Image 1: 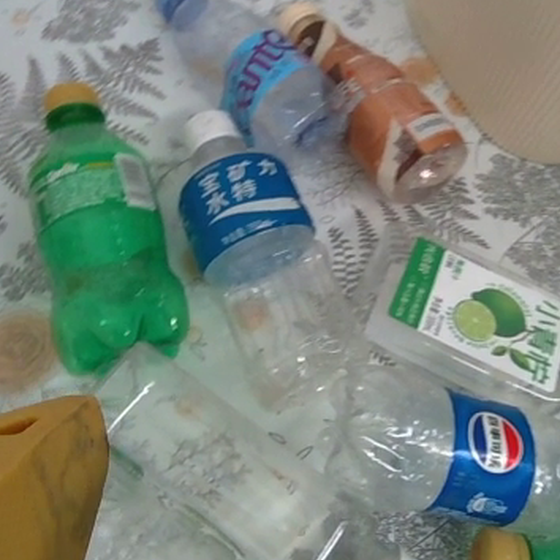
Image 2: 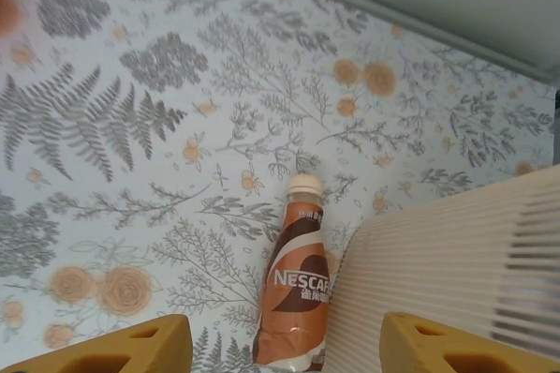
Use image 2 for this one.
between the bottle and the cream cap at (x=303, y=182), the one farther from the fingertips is the cream cap.
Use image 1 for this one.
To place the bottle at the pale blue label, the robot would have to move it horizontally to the right in the image.
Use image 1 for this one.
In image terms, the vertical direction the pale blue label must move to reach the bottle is down.
